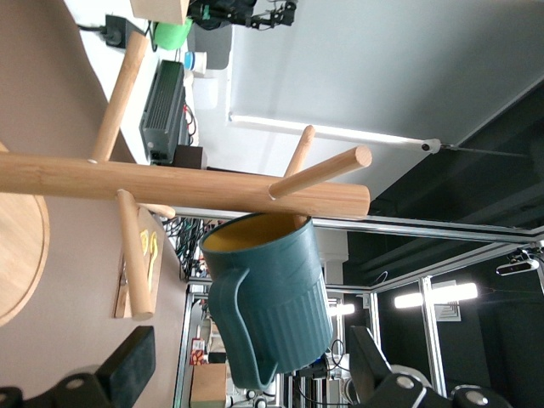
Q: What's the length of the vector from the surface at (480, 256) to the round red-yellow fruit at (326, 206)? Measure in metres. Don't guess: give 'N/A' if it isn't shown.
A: N/A
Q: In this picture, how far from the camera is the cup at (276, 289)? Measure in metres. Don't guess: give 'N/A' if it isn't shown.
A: 0.209 m
